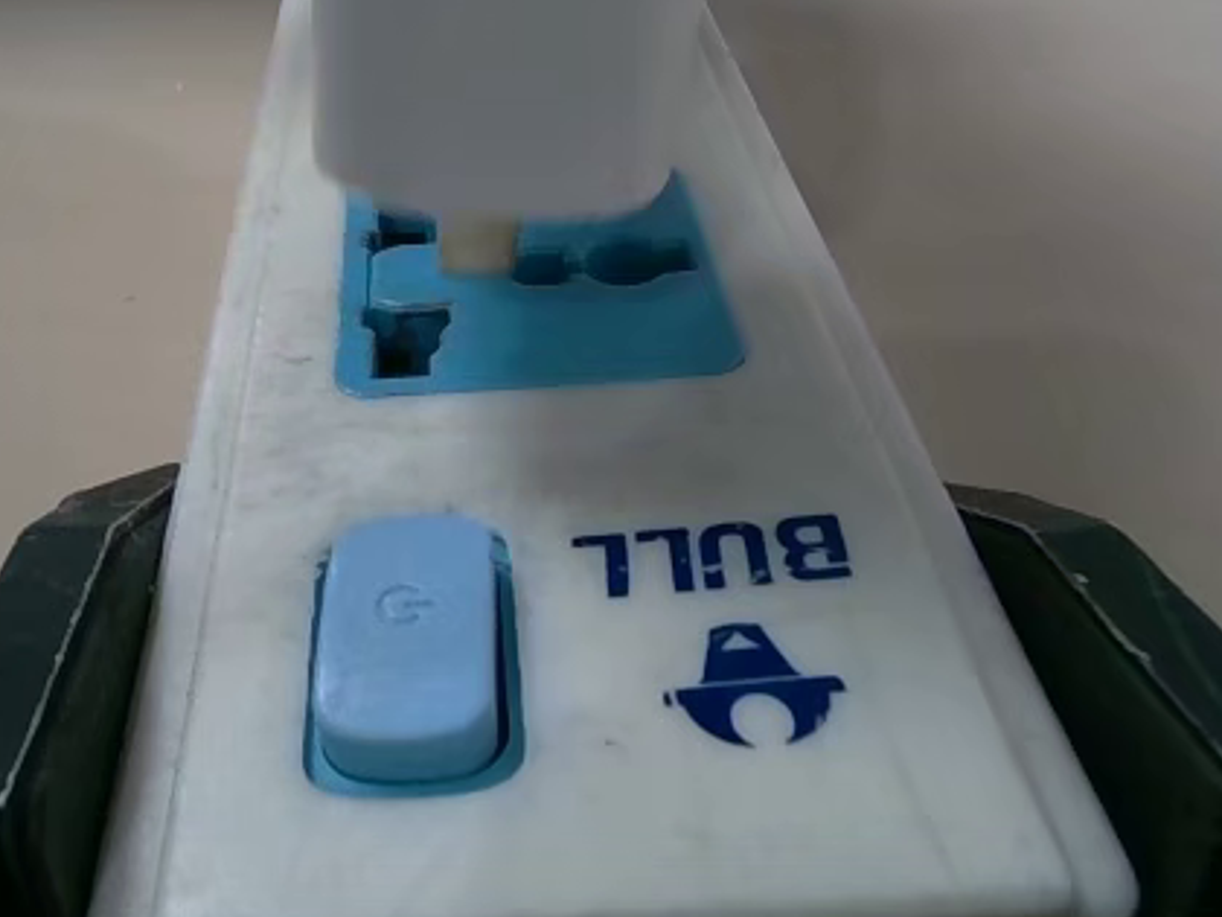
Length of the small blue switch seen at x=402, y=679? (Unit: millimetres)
~16 mm

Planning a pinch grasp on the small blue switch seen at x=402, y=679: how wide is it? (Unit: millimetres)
~10 mm

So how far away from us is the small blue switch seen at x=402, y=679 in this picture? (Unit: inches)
~2.5 in

